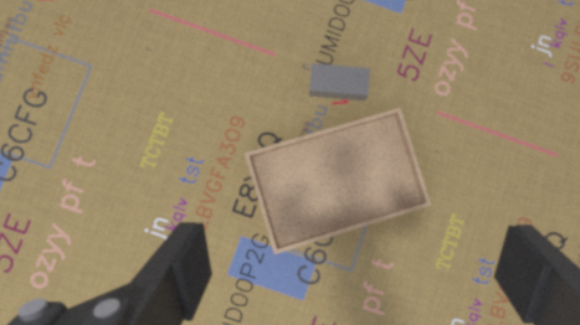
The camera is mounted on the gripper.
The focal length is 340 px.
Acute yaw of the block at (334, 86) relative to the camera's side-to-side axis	4 deg
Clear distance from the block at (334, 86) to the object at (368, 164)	2.4 centimeters
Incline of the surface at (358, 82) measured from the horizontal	0 deg
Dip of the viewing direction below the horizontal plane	83 deg
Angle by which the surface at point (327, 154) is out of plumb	90 deg
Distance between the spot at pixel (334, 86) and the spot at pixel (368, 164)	9.9 centimeters
